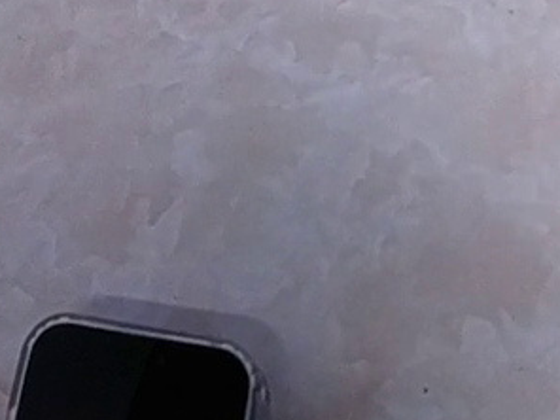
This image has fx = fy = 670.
Between the surface at <192, 161> and the surface at <286, 2>, what's closest to the camera?
It's the surface at <192, 161>.
Between the surface at <456, 269> and the surface at <103, 6>, what's closest to the camera?
It's the surface at <456, 269>.
Tell me if the surface at <195, 108> is beyond 0.2 m from the camera.
yes
Estimate depth: the surface at <489, 210>. I need it in metres.
Depth: 0.242 m.
how about the surface at <284, 262>, is it farther than 0.1 m from the camera
yes
